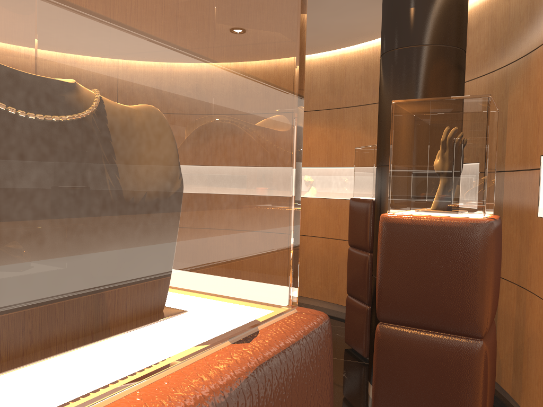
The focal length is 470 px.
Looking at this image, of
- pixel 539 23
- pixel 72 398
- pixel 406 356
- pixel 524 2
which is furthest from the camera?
pixel 524 2

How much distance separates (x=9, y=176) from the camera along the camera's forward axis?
20cm

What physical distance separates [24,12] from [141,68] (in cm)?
7

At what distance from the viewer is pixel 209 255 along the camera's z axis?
32 cm

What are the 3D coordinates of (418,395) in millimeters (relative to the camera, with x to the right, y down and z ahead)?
(625, 819, 2005)

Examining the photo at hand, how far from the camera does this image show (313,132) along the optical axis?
622 centimetres

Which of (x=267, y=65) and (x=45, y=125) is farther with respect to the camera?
(x=267, y=65)

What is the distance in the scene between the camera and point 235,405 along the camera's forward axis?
29cm

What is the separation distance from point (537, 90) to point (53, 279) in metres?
3.62

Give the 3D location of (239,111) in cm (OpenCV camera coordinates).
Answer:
(-2, -7, 34)

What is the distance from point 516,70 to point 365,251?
194cm

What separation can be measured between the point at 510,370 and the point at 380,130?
6.66 feet

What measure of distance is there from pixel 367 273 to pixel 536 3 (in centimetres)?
248

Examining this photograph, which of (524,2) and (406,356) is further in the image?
(524,2)

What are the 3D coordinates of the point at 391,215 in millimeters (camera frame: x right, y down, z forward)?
(527, 52, 2062)

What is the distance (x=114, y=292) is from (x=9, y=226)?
0.23 feet

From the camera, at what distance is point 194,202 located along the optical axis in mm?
301

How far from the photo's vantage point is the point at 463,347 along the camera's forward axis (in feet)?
6.30

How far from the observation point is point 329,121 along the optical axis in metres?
6.06

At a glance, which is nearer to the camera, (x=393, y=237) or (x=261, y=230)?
(x=261, y=230)

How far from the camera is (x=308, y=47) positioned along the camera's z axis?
228 inches

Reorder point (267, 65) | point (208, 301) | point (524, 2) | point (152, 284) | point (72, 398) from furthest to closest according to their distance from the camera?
1. point (524, 2)
2. point (267, 65)
3. point (208, 301)
4. point (152, 284)
5. point (72, 398)

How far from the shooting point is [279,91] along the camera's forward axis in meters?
0.39
